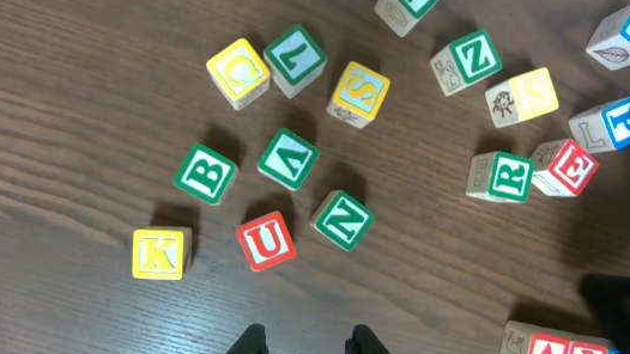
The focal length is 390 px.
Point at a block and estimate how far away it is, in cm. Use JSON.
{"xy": [238, 71], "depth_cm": 24.1}
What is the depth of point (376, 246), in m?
0.284
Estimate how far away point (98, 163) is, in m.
0.262
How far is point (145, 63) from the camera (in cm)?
26.4
